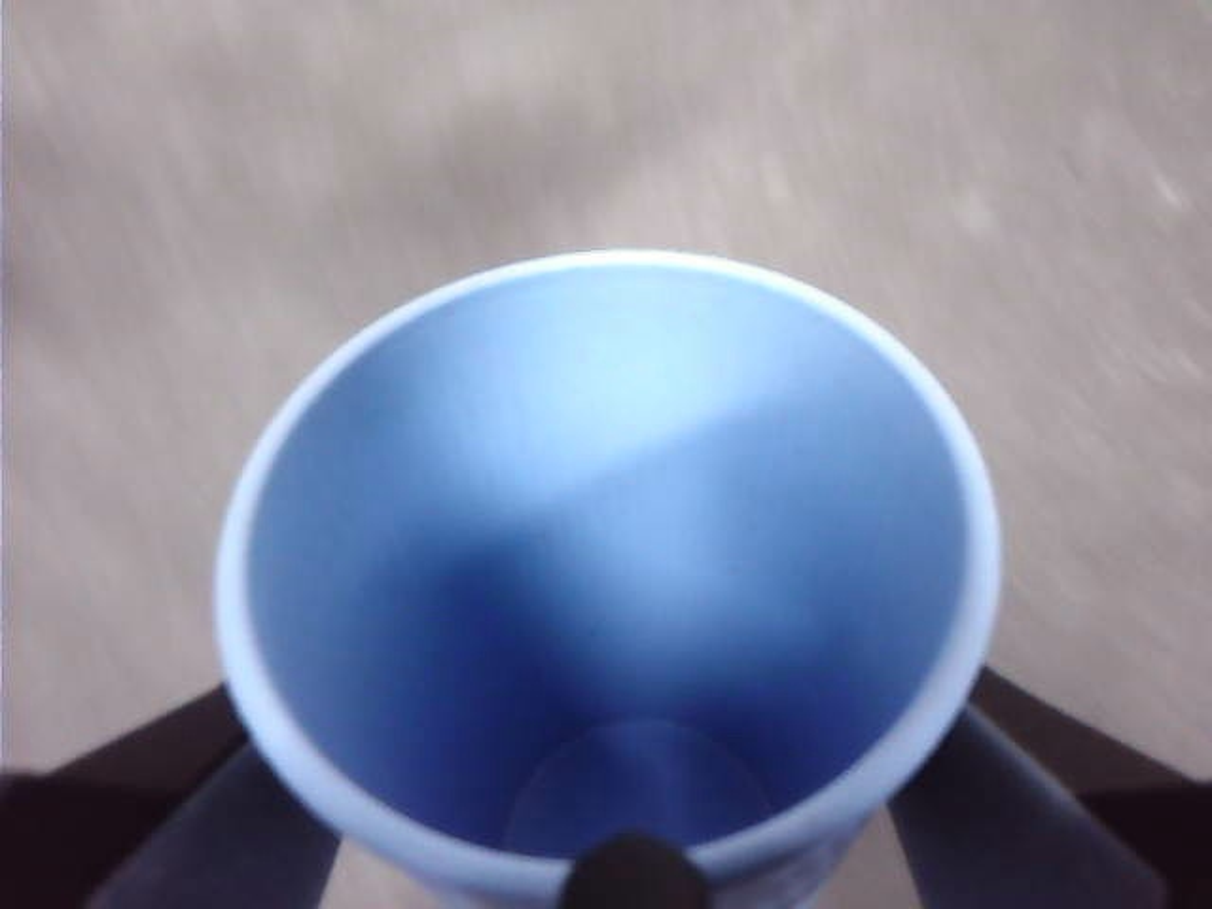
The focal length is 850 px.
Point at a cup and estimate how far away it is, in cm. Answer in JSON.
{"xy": [606, 569], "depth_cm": 13.5}
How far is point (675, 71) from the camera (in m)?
0.33
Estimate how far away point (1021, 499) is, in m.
0.25
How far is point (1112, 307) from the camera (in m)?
0.29
